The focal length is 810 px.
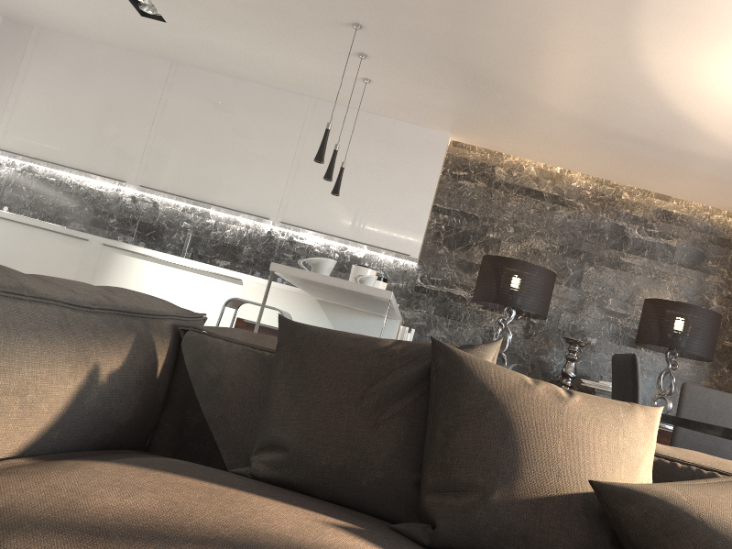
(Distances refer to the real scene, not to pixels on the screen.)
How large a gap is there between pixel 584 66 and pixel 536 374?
9.42 ft

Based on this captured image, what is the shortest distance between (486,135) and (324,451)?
4.91 meters

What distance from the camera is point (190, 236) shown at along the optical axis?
21.3 ft

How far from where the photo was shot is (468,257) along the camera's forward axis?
258 inches

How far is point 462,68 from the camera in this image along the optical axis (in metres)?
4.88

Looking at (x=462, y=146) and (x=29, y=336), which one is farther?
(x=462, y=146)

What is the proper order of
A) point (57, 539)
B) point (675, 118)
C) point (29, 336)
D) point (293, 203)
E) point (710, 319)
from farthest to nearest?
point (293, 203)
point (710, 319)
point (675, 118)
point (29, 336)
point (57, 539)

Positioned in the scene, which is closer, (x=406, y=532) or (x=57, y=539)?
(x=57, y=539)

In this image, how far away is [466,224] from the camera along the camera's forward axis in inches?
259

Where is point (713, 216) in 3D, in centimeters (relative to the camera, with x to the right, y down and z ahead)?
(289, -48, 647)

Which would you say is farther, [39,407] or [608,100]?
[608,100]

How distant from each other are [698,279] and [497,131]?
6.99ft

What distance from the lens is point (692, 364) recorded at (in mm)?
6355

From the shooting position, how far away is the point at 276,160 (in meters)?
6.38

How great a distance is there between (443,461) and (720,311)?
5.70 m

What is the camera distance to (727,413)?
4193mm

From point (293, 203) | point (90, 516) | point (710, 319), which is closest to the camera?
point (90, 516)

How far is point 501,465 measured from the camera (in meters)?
1.37

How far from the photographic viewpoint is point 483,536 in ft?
4.28

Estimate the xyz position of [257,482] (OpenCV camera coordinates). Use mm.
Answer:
(-188, 365, 1451)

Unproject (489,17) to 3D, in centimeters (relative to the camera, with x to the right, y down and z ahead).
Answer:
(64, -132, 408)

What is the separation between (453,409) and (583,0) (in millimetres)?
2768

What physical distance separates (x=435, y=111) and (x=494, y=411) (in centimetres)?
467
